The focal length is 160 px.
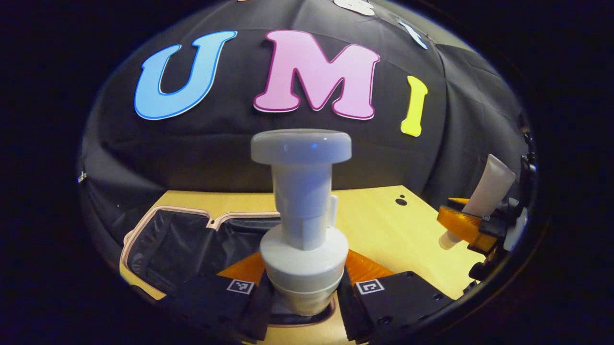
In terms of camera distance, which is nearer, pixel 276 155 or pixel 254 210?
pixel 276 155

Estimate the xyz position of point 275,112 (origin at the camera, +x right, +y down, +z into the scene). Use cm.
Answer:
(-7.6, -17.4, 34.5)

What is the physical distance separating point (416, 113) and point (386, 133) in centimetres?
19.6

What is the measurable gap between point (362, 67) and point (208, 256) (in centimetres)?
64.7

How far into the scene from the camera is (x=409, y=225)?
40.0 centimetres

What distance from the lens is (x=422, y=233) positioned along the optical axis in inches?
14.05

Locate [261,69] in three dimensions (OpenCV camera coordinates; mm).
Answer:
(-105, -282, 270)

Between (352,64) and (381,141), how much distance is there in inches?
12.14

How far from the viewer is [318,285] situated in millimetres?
67

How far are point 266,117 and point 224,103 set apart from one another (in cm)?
11.7

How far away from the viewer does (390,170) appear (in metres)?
0.575

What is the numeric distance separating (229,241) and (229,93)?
40.0 centimetres

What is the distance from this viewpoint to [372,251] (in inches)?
12.57

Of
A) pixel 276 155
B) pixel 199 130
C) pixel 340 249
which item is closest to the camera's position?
pixel 276 155

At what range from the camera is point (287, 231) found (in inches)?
2.93

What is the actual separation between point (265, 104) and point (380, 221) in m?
0.503

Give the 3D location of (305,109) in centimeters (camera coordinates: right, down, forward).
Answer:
(-0.2, -19.0, 36.0)

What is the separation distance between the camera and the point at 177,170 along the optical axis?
36.6 centimetres

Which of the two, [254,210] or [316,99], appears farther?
[254,210]

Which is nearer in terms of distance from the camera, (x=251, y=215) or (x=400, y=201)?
(x=251, y=215)

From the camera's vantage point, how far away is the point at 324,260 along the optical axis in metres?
0.069

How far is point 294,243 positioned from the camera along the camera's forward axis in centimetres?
7.4

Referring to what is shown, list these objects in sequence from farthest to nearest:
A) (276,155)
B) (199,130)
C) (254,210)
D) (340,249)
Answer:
(254,210), (199,130), (340,249), (276,155)
